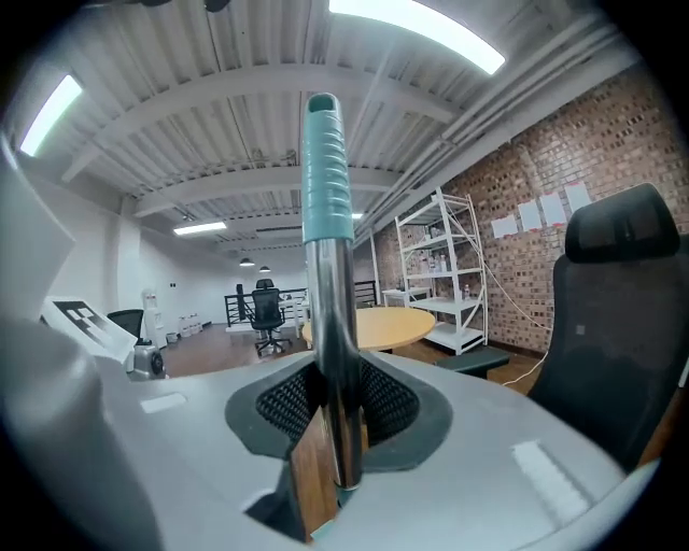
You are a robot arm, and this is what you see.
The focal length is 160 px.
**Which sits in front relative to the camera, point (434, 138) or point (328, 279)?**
point (328, 279)

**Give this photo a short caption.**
Gripper holding a handle in an office

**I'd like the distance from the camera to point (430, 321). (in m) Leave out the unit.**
1.02

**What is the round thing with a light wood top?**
a table

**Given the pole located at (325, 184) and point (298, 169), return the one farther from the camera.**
point (298, 169)

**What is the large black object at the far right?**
It is an office chair with a headrest.

